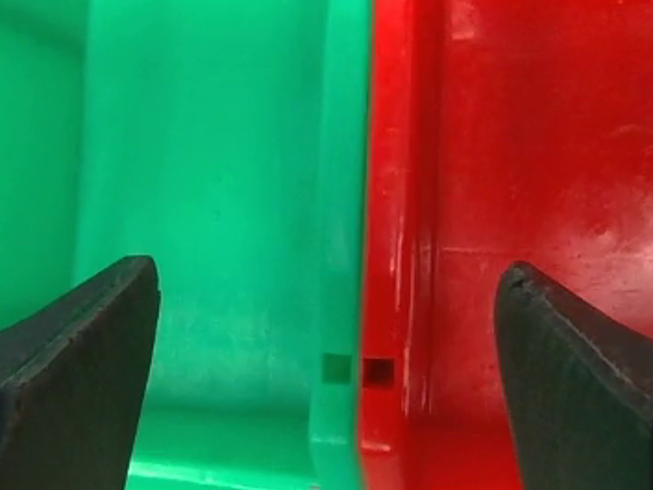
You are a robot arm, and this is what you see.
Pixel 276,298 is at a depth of 26.0 cm.
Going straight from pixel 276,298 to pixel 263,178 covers 3.9 cm.
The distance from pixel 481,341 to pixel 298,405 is 6.1 cm.
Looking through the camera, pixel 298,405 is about 25.9 cm away.
